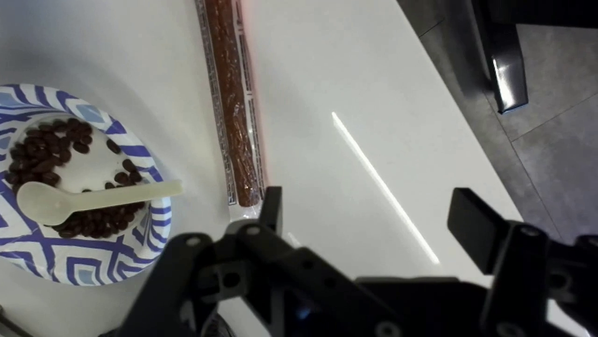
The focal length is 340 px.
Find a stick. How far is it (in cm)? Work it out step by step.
Position in the image: (233, 103)
Edges: (213, 110), (255, 103)
Span in the image = sqrt((255 - 213)^2 + (110 - 103)^2) = 43 px
Actual span ≈ 2.8 cm
Depth = focal length * actual span / span in the image = 340 * 2.8 / 43 = 22.1 cm
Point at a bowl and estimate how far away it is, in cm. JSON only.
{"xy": [90, 168], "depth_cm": 25.4}
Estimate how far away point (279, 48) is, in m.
0.215
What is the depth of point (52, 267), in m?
0.255
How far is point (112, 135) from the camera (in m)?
0.206
